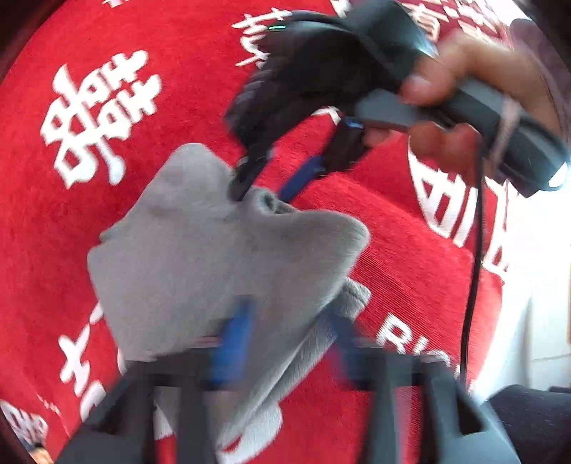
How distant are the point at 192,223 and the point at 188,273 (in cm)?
4.9

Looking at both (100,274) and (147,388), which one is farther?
(100,274)

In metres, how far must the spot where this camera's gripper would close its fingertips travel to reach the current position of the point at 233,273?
0.05

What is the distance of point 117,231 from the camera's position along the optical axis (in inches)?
8.51

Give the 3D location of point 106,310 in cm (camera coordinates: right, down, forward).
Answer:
(-18.8, 7.3, 16.7)

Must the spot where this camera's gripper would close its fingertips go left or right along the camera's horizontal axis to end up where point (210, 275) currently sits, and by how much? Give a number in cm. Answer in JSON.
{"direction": "left", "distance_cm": 5.8}

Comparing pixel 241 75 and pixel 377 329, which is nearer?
pixel 377 329

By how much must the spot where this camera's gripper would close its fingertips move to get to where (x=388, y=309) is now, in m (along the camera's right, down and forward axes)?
(0.084, 0.021, 0.027)

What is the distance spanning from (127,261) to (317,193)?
0.22 m

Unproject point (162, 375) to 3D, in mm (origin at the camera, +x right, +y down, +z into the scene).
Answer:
(-42, 46, 57)

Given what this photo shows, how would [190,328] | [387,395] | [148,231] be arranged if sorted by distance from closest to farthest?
[387,395], [190,328], [148,231]

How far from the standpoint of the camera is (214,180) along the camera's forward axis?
21.0cm

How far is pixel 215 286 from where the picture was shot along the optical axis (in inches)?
6.29

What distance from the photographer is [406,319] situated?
0.498 feet

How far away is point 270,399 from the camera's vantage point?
0.12m

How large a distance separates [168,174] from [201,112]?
13.4 cm

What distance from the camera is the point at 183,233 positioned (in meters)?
0.19

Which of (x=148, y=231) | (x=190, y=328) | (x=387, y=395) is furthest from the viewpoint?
(x=148, y=231)

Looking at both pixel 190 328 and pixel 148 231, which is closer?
pixel 190 328

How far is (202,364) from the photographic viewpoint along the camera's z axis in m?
0.07

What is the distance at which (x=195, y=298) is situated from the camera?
158 millimetres

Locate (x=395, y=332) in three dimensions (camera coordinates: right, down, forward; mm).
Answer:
(88, 72, 148)

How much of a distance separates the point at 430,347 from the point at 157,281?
0.24 meters

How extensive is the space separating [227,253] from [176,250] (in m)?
0.06

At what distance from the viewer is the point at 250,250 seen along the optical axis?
16.3cm

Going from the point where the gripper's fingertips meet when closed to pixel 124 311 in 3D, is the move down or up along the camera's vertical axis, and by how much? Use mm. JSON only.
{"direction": "down", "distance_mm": 33}

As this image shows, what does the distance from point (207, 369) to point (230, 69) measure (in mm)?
386
